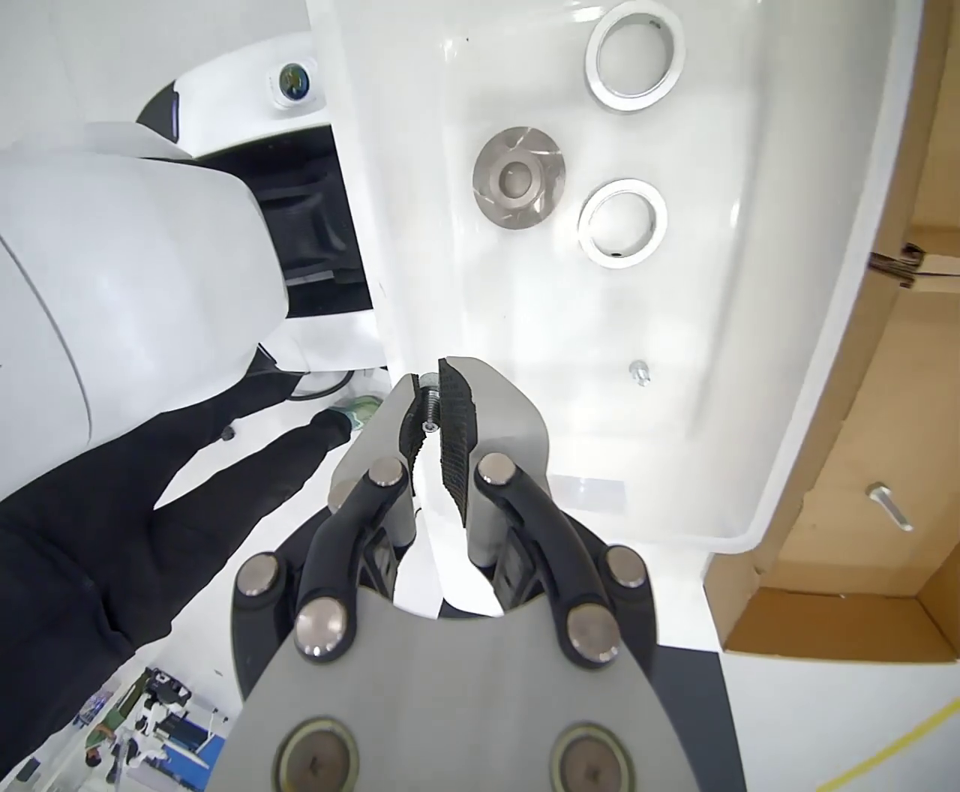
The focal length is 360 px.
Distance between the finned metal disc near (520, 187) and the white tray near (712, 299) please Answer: 14.1 cm
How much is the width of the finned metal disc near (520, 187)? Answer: 5.5 cm
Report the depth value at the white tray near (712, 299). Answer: 22.1 cm
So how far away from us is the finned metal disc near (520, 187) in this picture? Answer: 20.5 cm
